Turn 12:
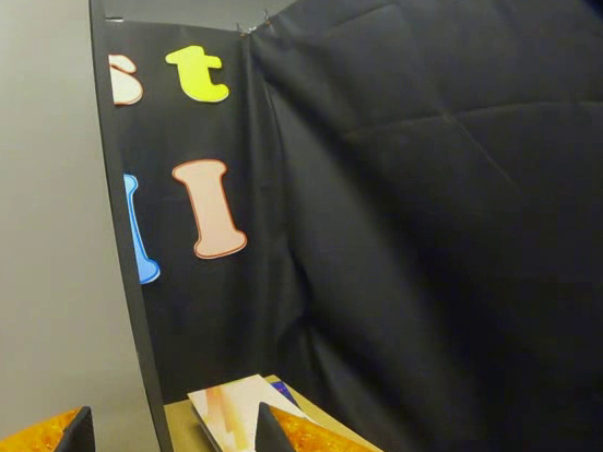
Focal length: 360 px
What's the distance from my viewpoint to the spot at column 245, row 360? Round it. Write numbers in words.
ninety-five centimetres

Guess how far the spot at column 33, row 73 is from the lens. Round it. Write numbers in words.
twenty-three centimetres

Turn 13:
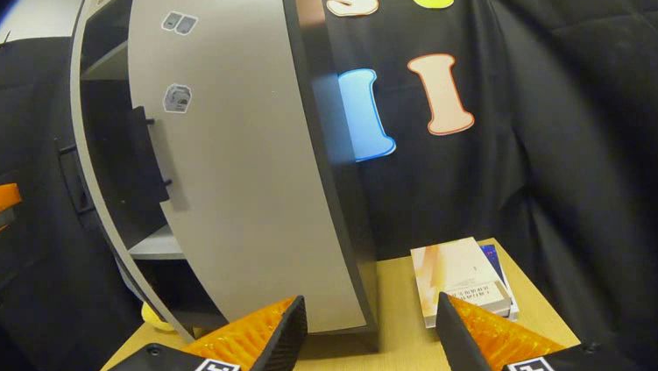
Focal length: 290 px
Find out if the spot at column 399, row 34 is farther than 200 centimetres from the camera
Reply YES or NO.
NO

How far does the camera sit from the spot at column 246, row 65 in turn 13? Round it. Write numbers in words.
thirty-one centimetres

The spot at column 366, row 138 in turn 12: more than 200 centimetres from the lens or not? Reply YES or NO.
NO

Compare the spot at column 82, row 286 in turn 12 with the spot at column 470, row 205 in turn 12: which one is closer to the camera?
the spot at column 82, row 286 in turn 12

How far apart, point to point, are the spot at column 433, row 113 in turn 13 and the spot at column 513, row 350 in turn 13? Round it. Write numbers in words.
eighty-five centimetres

